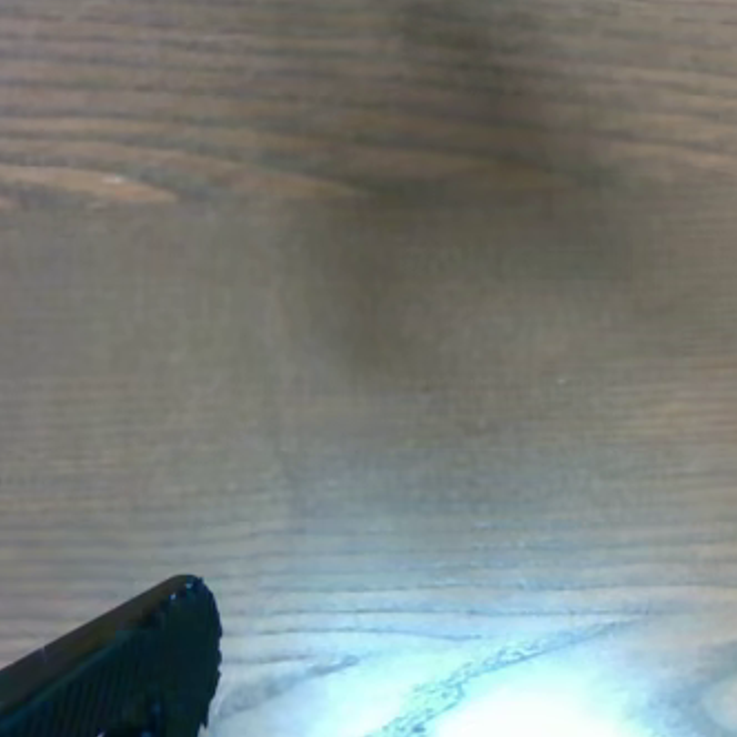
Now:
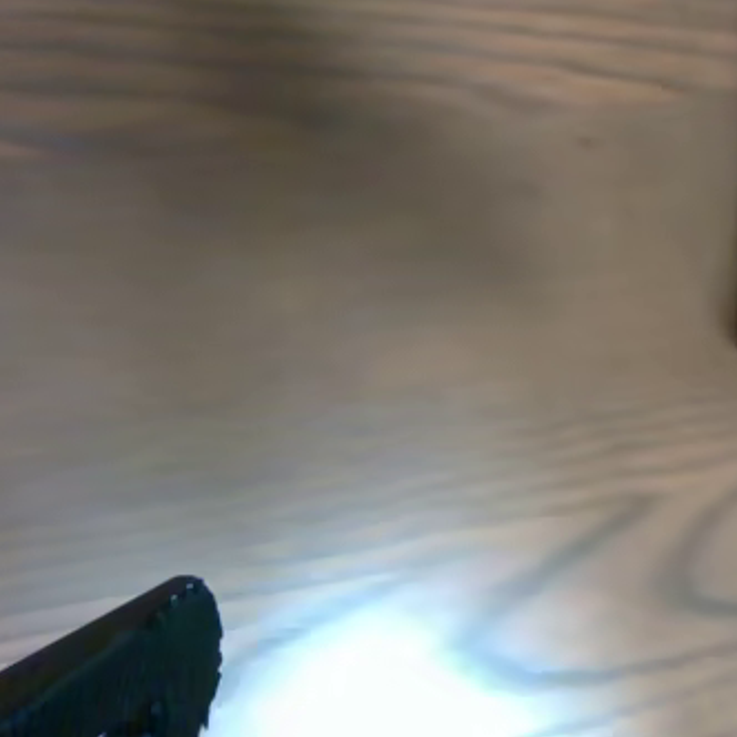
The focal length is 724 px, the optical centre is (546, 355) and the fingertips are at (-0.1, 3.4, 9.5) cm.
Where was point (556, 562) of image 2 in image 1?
out of view
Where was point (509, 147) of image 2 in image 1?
out of view
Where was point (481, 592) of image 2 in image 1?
[700, 653]
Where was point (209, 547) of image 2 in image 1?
[455, 562]
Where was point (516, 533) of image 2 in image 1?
out of view
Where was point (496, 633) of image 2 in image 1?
[711, 699]
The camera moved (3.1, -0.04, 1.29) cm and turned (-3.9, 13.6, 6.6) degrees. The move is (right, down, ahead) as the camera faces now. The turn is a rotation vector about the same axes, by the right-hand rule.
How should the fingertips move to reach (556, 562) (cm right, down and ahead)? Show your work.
Match in image 1: out of view, so can't triangulate
Estimated depth ≈ 30.8 cm
Right of the camera = (x − centre x) × depth / focal length = (556 − 546) × 30.8 / 724 = 0.4 cm
Down from the camera = (y − centre y) × depth / focal length = (562 − 355) × 30.8 / 724 = 8.8 cm
Offset = (right, down, depth) − fingertips = (0.4, 8.8, 30.8) − (-0.1, 3.4, 9.5) = (0.5, 5.4, 21.3) cm
Between the fingers? no
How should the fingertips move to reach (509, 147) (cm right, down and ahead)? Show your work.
Match in image 1: out of view, so can't triangulate
Estimated depth ≈ 31.7 cm
Right of the camera = (x − centre x) × depth / focal length = (509 − 546) × 31.7 / 724 = -1.6 cm
Down from the camera = (y − centre y) × depth / focal length = (147 − 355) × 31.7 / 724 = -9.1 cm
Offset = (right, down, depth) − fingertips = (-1.6, -9.1, 31.7) − (-0.1, 3.4, 9.5) = (-1.5, -12.5, 22.2) cm
Between the fingers? no
